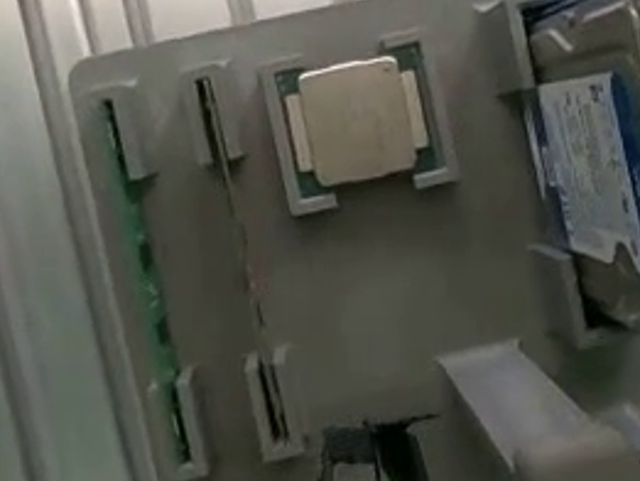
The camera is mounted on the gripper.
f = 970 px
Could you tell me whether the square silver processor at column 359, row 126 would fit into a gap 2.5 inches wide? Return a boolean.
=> true
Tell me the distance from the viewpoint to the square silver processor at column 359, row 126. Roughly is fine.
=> Close to 36 centimeters.
